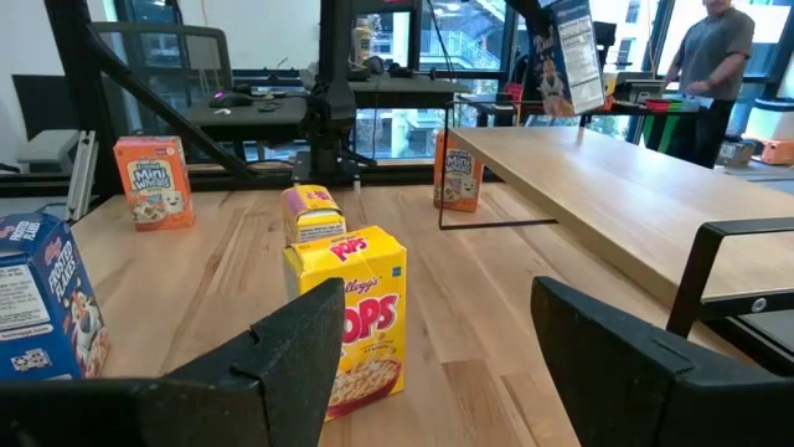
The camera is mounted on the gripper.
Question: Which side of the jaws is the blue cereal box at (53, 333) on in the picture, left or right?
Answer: left

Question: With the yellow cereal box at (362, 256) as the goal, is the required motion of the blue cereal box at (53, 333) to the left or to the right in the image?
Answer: right

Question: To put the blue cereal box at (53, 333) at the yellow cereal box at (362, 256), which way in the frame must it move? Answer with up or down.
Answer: up

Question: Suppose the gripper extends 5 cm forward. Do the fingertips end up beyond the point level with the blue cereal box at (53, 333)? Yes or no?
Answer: no

